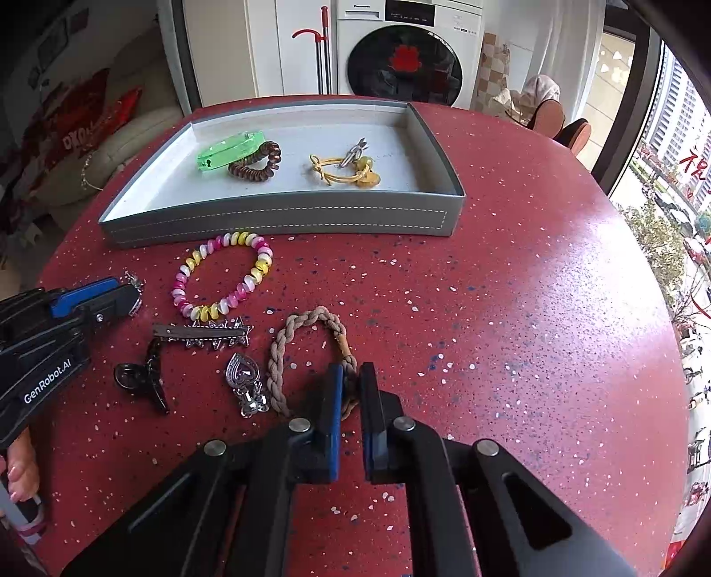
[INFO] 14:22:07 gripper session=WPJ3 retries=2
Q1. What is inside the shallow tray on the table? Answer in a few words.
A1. a green clip, a brown coil, gold and silver trinkets

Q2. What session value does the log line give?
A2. WPJ3

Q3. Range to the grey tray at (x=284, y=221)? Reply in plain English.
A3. Maybe 17.1 centimetres.

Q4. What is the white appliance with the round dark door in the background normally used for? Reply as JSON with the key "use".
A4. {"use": "washing clothes"}

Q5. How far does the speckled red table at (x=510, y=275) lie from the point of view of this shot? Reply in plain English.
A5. It's about 16.5 centimetres away.

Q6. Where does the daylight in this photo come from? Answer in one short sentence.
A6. Daylight comes in through the window on the right and shines on the tabletop.

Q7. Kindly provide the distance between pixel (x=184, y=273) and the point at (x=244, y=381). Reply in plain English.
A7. Straight line: 9.0 centimetres.

